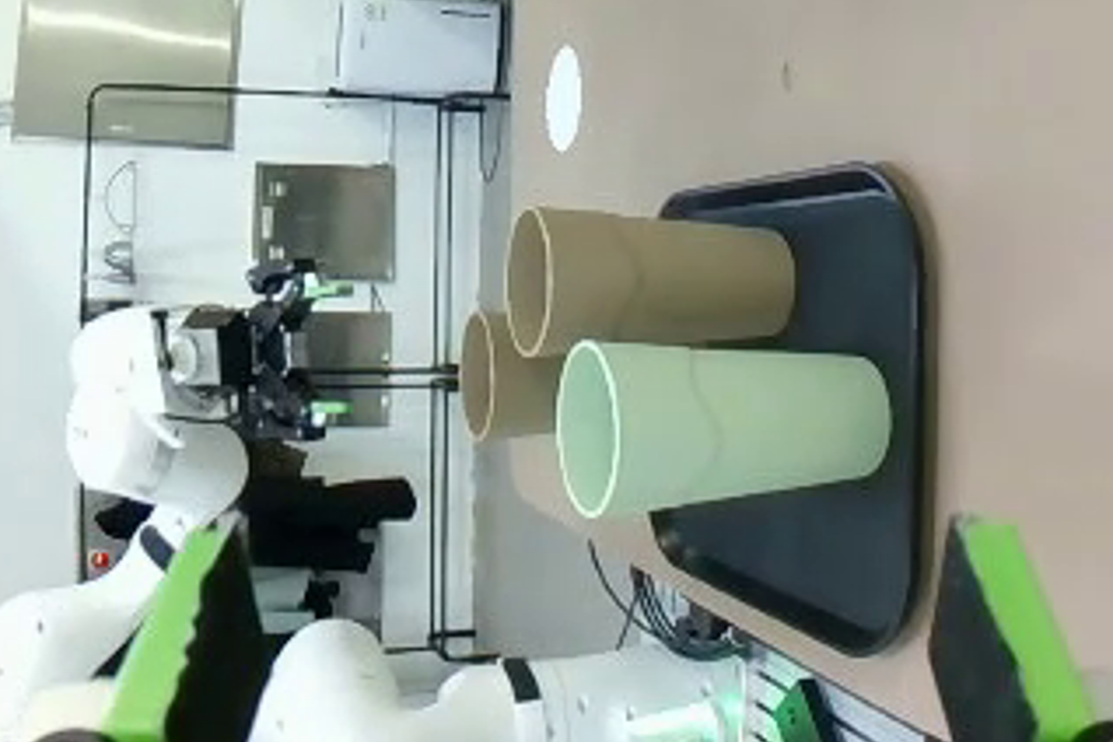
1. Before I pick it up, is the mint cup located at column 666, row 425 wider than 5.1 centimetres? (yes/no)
yes
